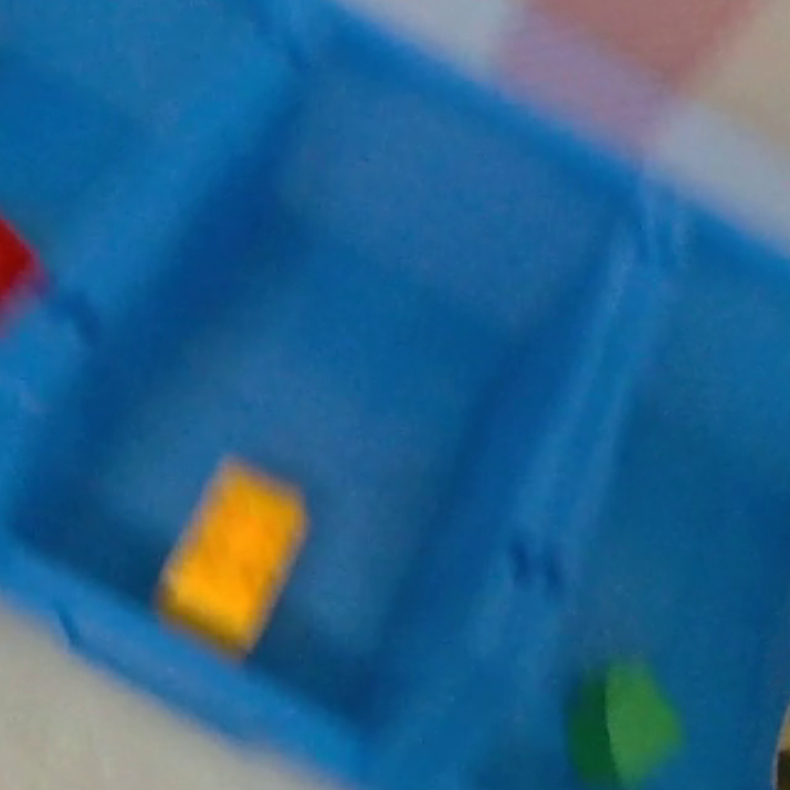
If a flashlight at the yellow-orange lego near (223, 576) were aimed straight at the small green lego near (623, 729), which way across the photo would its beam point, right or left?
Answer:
right
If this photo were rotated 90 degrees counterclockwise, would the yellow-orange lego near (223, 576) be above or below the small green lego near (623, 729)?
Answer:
below
